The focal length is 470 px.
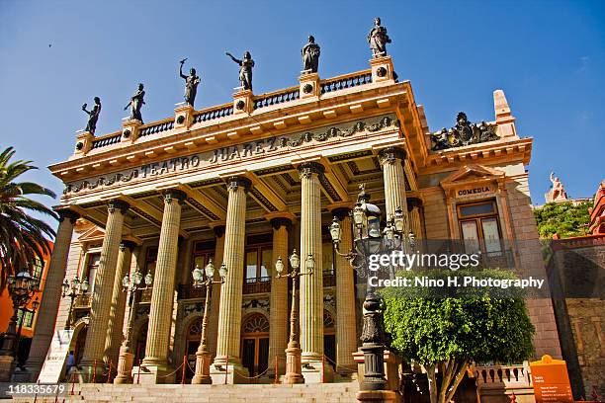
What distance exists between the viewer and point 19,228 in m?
21.6

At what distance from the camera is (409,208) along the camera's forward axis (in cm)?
1916

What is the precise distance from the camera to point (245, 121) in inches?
731

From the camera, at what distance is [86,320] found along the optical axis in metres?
24.1

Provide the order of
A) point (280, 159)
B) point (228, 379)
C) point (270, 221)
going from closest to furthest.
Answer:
point (228, 379)
point (280, 159)
point (270, 221)

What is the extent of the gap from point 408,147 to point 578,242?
1003 cm

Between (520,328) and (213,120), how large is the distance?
554 inches

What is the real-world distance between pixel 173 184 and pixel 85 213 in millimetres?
5945

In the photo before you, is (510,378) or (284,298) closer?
(510,378)

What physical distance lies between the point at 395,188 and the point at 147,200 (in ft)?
39.1

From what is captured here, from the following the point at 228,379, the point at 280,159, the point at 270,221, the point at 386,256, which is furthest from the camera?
the point at 270,221

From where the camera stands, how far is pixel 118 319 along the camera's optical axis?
2266cm

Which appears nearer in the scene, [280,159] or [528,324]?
[528,324]

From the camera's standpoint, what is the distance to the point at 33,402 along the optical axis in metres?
14.9

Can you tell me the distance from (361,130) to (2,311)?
27333 millimetres

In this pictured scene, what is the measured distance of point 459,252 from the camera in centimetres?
1848

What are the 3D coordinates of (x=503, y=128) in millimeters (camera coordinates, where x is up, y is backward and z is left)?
(3059, -19891, -8470)

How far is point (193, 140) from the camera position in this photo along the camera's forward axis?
63.2 ft

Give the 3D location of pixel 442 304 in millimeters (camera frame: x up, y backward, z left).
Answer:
(-2267, -10367, -3070)

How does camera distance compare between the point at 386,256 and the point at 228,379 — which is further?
the point at 228,379

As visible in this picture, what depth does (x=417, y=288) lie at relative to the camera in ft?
35.1

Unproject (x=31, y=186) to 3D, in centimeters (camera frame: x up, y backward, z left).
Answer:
(72, -2209, 1269)

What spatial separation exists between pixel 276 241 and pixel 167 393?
840 cm
